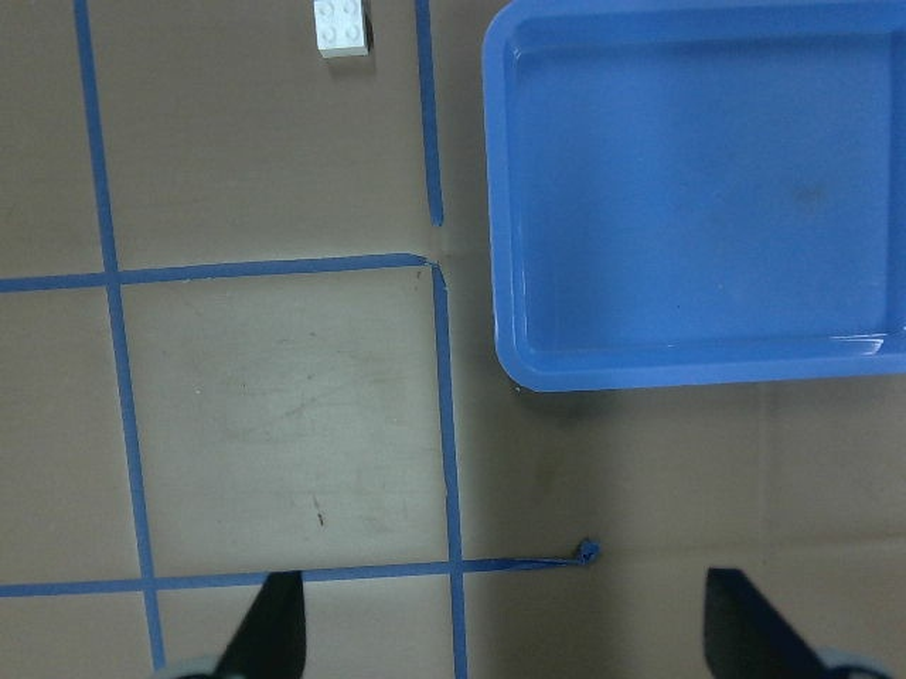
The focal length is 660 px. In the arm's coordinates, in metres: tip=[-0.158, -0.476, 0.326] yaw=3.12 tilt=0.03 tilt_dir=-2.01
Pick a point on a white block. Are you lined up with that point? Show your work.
White block: at (347, 41)
Going straight down, the gripper lands at: (471, 381)
Gap right in the picture ≈ -0.081 m
Gap up in the picture ≈ 0.238 m
Picture right, in the arm's axes = (cos(yaw), sin(yaw)) = (cos(3.12), sin(3.12)) = (-1.000, 0.022)
Picture up, in the arm's axes = (-sin(yaw), cos(yaw)) = (-0.022, -1.000)
Move = gap right × picture right + gap up × picture up = -0.081 × (-1.000, 0.022) + 0.238 × (-0.022, -1.000) = (0.076, -0.240) m
Target = tip + move = (-0.158, -0.476) + (0.076, -0.240) = (-0.082, -0.716) m
Distance to move = √(0.076² + (-0.240)²) = 0.252 m
Lined up (within 0.02 m)? 0.252 ≥ 0.02, so no
